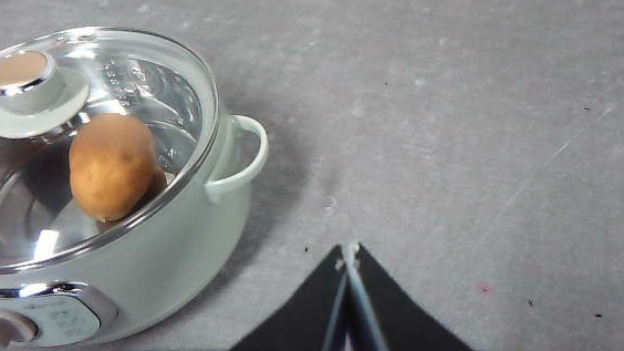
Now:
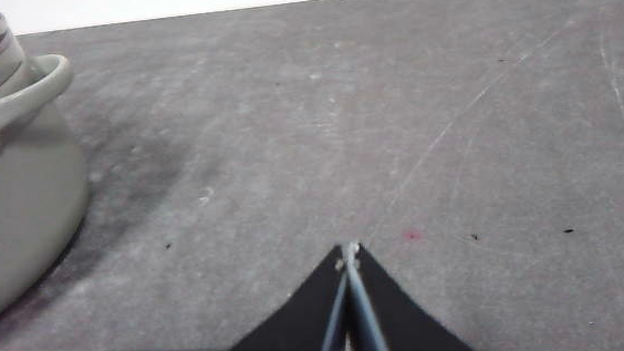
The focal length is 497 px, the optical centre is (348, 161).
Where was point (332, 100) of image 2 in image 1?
[433, 119]
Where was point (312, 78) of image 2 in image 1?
[417, 84]
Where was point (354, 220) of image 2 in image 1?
[443, 262]
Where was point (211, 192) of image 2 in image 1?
[334, 203]
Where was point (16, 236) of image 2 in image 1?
[219, 248]
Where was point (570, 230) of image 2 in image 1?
[599, 315]
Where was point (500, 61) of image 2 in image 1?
[586, 109]
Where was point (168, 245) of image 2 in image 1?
[306, 248]
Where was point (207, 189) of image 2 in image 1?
[331, 199]
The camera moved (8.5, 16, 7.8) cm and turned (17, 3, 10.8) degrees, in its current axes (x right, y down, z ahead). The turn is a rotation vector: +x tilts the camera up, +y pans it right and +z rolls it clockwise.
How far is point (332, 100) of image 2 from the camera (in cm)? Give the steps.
In image 1: (433, 119)
Lens distortion: small
Corrected for the turn = (433, 119) rotated by (-17, -3, -10.8) degrees = (412, 254)
Parallax in y = 254 - 100 = 154 px
Pixels from centre = 254 - 161 = 93 px
Depth = (focal length * move down - pixels from centre * move ahead) / parallax = (497 * 16 - 93 * 7.8) / 154 = (7952 - 725.4) / 154 = 7226.6 / 154 = 46.9 cm
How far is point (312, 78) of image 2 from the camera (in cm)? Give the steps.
In image 1: (417, 84)
Lens distortion: small
Corrected for the turn = (417, 84) rotated by (-17, -3, -10.8) degrees = (389, 223)
Parallax in y = 223 - 78 = 145 px
Pixels from centre = 223 - 161 = 62 px
Depth = (focal length * move down - pixels from centre * move ahead) / parallax = (497 * 16 - 62 * 7.8) / 145 = (7952 - 483.6) / 145 = 7468.4 / 145 = 51.5 cm
